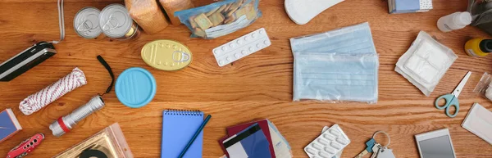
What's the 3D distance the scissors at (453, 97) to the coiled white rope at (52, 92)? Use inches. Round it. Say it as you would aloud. thirty-two inches
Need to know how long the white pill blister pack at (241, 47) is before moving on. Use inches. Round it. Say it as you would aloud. five inches
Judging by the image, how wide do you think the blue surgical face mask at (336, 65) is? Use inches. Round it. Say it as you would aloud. seven inches
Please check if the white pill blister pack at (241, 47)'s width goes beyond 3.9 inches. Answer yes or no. no
